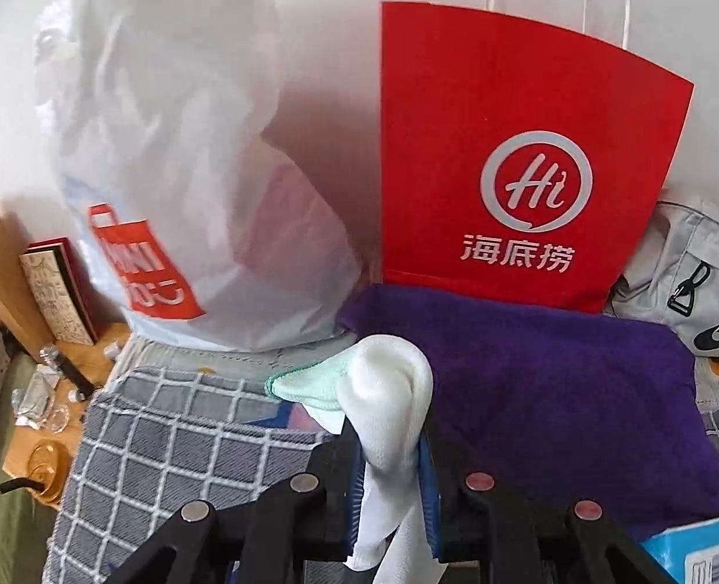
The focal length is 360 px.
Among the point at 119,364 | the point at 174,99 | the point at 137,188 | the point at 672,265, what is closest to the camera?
the point at 174,99

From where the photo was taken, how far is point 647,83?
0.485 ft

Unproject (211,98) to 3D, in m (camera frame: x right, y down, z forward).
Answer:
(-0.076, -0.099, 0.151)

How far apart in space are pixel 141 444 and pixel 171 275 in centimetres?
15.8

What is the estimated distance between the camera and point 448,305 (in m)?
0.306

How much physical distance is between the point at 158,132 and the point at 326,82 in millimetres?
193

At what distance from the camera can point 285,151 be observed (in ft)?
1.106

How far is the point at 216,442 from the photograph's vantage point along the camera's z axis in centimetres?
25.3

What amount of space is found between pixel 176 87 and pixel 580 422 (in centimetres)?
36.7

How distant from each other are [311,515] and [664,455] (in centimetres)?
32.8

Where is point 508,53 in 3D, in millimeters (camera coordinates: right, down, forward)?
(85, -147, 166)

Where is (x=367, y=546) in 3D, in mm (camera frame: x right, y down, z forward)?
(1, 87, 100)

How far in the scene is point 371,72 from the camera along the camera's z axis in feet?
0.919

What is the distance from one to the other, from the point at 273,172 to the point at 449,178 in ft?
0.392

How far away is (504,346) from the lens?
0.304 m

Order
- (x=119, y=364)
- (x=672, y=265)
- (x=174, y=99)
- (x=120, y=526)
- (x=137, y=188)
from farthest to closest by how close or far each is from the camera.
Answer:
(x=119, y=364)
(x=672, y=265)
(x=120, y=526)
(x=137, y=188)
(x=174, y=99)

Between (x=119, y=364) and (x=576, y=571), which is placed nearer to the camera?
(x=576, y=571)

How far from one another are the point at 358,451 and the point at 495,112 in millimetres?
209

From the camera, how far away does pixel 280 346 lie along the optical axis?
0.976 feet

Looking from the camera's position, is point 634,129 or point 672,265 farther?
point 672,265

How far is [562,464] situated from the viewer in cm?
22.2

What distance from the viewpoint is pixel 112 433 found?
248 millimetres

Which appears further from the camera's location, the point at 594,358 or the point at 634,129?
the point at 594,358
